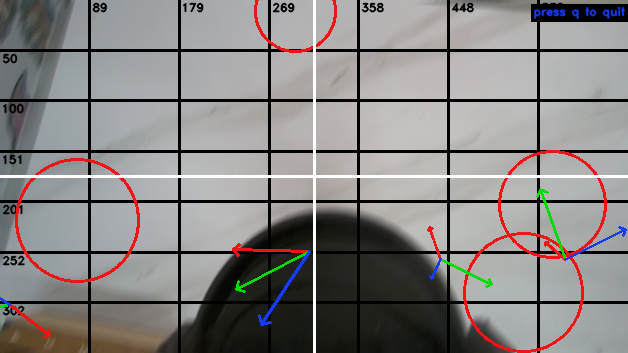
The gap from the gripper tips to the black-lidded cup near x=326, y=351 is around 7 mm.
